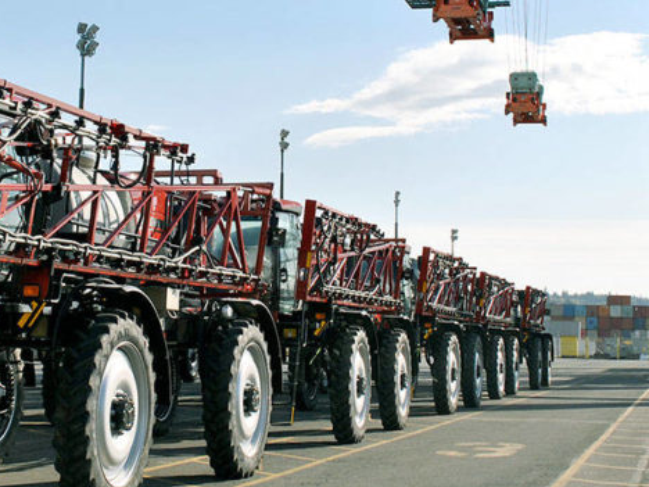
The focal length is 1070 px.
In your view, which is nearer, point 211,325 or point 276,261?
point 211,325

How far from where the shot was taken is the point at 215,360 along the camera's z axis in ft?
35.2

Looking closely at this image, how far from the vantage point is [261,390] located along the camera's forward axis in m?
11.6

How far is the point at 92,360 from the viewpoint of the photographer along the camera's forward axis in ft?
26.9

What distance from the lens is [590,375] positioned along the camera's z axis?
48.6 meters

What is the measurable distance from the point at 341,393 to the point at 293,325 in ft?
3.72

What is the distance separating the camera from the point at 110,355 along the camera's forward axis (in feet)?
27.8

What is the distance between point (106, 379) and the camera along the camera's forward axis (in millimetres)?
8474

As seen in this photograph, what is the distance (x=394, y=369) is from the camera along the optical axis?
17193 mm

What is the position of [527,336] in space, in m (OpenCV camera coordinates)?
(6.30, 2.86, 34.36)

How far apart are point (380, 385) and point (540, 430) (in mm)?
3125

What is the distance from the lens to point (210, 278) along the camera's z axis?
11512 millimetres

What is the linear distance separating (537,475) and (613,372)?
41.6 metres

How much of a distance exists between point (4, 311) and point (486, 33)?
33390 millimetres

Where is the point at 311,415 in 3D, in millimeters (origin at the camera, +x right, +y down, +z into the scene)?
(-259, 3084, 19602)

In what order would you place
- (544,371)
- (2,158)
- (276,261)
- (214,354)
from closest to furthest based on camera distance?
1. (2,158)
2. (214,354)
3. (276,261)
4. (544,371)

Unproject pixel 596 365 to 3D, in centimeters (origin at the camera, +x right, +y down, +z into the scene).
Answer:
(1676, 747, 6862)

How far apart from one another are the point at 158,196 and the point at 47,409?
254cm

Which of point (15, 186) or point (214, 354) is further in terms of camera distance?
point (214, 354)

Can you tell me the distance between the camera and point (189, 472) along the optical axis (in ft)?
38.1

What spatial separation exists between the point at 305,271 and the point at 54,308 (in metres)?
6.41

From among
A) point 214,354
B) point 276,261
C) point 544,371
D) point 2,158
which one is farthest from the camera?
point 544,371

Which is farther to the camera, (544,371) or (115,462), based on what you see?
(544,371)
